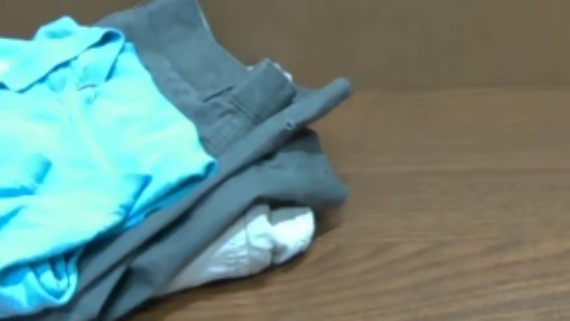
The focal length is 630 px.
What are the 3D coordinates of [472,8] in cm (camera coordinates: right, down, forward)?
(17.2, -14.0, 55.9)

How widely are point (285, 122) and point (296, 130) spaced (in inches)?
0.42

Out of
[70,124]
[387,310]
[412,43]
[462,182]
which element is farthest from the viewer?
[412,43]

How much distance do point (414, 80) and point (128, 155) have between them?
319mm

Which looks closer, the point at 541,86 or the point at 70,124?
the point at 70,124

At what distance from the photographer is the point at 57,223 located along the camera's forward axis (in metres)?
0.33

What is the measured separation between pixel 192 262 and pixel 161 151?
0.07 meters

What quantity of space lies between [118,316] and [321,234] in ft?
0.43

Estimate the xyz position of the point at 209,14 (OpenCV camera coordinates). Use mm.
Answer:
(-65, -132, 594)

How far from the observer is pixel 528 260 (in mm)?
366

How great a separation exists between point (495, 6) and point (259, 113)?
0.27 m

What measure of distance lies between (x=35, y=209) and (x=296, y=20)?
320 mm

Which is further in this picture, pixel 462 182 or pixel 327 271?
pixel 462 182

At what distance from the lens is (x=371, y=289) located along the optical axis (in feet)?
1.18

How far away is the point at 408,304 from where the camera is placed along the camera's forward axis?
0.35 meters

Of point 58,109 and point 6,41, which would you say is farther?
point 6,41

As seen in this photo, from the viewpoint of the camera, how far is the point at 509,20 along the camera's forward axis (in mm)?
560

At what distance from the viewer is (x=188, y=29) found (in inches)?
20.61

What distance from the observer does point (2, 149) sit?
14.38 inches

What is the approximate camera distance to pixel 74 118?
0.40 m

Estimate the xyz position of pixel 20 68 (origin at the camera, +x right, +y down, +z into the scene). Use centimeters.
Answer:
(-16.5, -5.9, 44.1)

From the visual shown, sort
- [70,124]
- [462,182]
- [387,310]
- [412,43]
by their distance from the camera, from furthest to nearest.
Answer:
[412,43] > [462,182] > [70,124] > [387,310]

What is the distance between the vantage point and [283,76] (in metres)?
0.44
